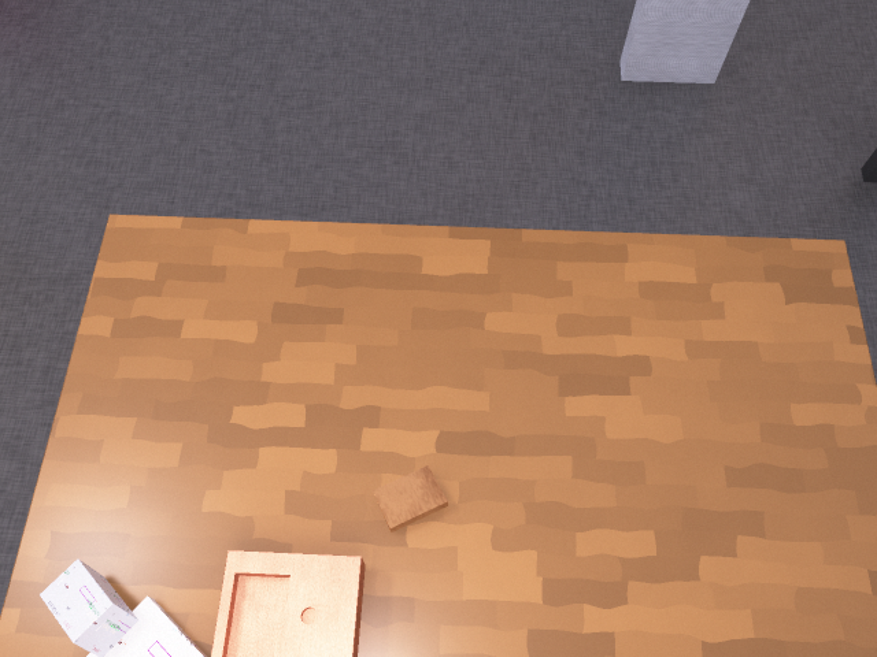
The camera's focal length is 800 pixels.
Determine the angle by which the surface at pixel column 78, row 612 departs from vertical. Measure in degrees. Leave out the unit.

71

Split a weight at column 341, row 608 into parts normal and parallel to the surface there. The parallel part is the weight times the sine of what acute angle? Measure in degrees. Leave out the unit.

0

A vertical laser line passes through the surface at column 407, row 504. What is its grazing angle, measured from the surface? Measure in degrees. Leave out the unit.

68

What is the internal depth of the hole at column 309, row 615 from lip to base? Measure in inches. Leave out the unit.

0.3

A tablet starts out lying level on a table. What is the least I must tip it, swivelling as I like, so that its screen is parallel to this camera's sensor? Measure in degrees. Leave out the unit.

27

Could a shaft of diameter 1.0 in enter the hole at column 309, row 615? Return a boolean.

False

